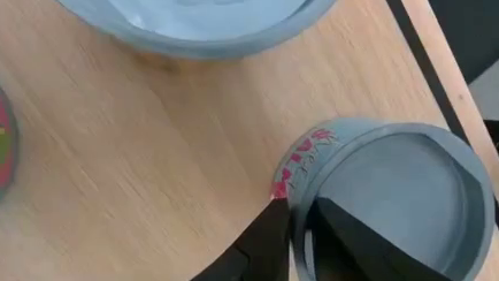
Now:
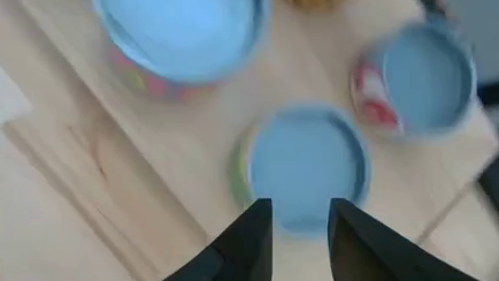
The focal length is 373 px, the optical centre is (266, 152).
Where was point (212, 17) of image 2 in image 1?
out of view
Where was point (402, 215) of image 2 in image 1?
out of view
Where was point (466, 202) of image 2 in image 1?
out of view
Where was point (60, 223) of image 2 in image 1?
out of view
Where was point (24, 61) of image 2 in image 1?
out of view
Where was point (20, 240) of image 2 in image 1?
out of view
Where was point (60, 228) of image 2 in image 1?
out of view
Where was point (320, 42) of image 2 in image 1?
[194, 112]
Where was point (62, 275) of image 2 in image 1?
out of view
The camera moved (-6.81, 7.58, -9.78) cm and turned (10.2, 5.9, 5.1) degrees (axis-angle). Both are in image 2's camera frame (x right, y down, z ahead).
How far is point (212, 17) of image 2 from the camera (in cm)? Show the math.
Same point in image 1: out of view, so can't triangulate
Depth by eye ≈ 14.0 cm
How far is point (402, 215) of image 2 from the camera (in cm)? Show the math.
Same point in image 1: out of view, so can't triangulate
Depth by eye ≈ 22.9 cm
